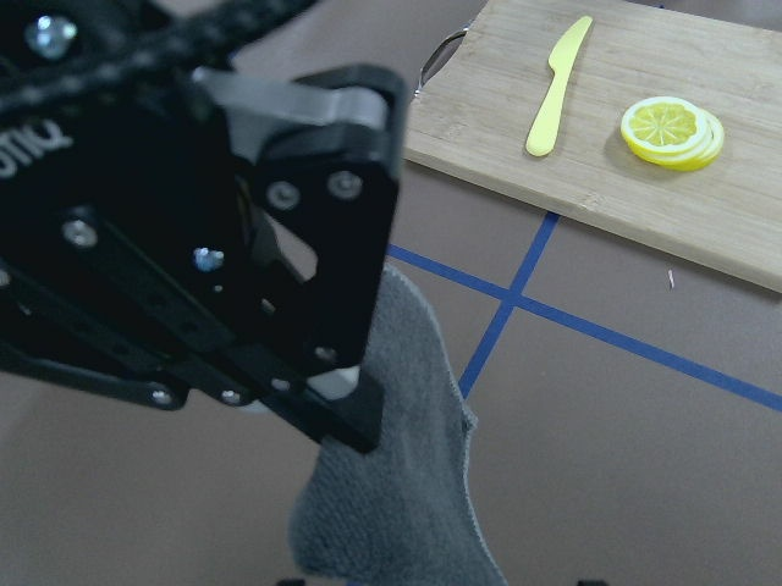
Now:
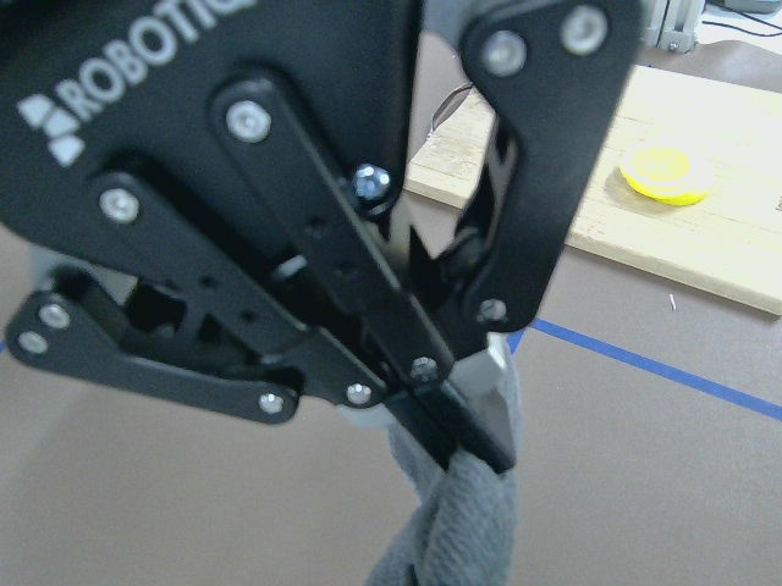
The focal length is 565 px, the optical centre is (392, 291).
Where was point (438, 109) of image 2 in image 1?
[427, 61]
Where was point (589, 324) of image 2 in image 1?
[580, 303]
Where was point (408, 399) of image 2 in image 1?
moved
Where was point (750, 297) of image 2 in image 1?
[755, 274]
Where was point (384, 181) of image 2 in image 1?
moved
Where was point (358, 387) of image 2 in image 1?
moved
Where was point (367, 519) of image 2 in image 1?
hidden
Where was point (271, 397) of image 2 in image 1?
moved
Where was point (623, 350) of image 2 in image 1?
[615, 333]
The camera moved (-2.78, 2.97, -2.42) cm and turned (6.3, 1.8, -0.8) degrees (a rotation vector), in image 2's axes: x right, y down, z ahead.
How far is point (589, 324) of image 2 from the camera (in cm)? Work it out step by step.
Same point in image 1: (580, 303)
Lens distortion: small
Without the rotation = (580, 303) rotated by (-6.3, -1.8, 0.8) degrees = (561, 368)
Shift in y = 368 − 324 = 44 px
Pixels from centre = 368 − 291 = 77 px
Depth = (focal length × move down − pixels from centre × move ahead) ÷ shift = (565 × 2.97 − 77 × (-2.42)) ÷ 44 = (1678.05 − (-186.34)) ÷ 44 = 1864.39 ÷ 44 = 42.4 cm
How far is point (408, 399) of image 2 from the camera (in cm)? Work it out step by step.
Same point in image 1: it moved, so can't triangulate
Depth by eye ≈ 12.2 cm
